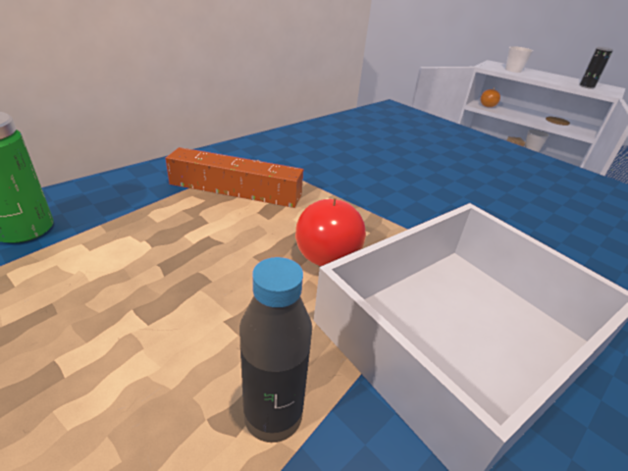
Q1. depth from camera for the bin at (469, 328)
Measure in cm.
A1. Approximately 41 centimeters.

Q2. depth from camera for the box at (235, 177)
Measure in cm.
A2. Approximately 57 centimeters.

Q3. depth from camera for the point at (598, 316)
Measure in cm.
A3. Approximately 39 centimeters.

Q4. depth from camera for the bottle at (275, 350)
Measure in cm.
A4. Approximately 24 centimeters.

Q5. depth from camera for the point at (547, 428)
Measure in cm.
A5. Approximately 33 centimeters.

Q6. depth from camera for the point at (382, 320)
Measure in cm.
A6. Approximately 32 centimeters.

